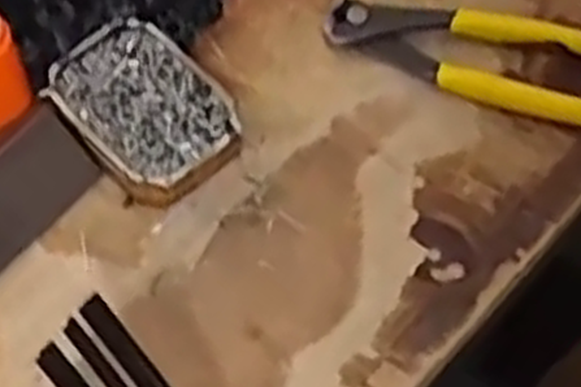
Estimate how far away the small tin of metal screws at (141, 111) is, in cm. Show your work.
Opposite edges: (86, 38), (206, 178)
Real size ≈ 8.5 cm
Size in the image = √((206 − 86)² + (178 − 38)²) = 184 px
Focal length ≈ 1030 px
Depth = focal length × real size ÷ size in the image = 1030 × 8.5 ÷ 184 = 47.6 cm
